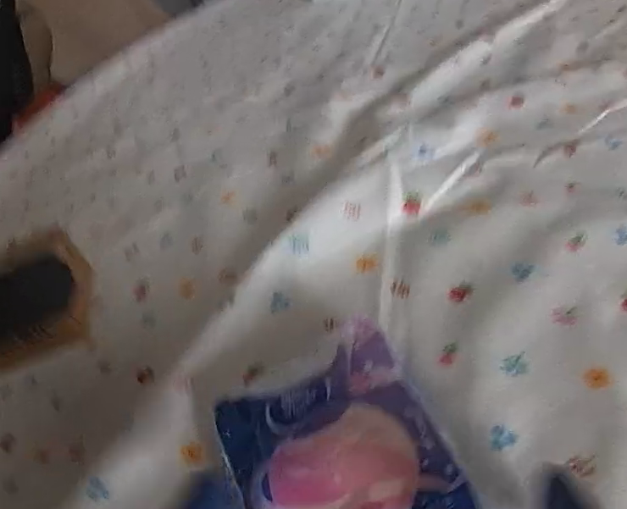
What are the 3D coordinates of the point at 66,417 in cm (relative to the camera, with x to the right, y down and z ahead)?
(-9.8, 5.9, 17.9)

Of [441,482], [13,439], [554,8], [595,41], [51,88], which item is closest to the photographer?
[441,482]

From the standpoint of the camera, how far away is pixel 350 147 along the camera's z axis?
9.27 inches

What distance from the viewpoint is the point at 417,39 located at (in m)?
0.314

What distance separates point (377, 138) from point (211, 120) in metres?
0.121

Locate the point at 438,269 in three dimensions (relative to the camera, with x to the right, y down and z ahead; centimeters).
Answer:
(4.2, 0.5, 17.4)

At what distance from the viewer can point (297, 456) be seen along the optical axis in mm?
124

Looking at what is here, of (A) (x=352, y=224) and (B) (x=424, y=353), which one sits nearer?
(B) (x=424, y=353)

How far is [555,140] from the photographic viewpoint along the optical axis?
0.206m

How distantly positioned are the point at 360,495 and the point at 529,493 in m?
0.044

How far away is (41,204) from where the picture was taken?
0.314 meters

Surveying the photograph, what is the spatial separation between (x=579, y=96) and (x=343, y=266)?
0.492ft

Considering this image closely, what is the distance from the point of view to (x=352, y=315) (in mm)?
171

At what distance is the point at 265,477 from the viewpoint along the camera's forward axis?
12.4 centimetres

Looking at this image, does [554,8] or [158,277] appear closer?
[158,277]

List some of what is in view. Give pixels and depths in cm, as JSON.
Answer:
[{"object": "blue wrapper", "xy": [354, 482], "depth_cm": 11.7}]

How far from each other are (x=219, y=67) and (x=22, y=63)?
42.6 cm

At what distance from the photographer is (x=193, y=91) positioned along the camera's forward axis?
0.352 meters
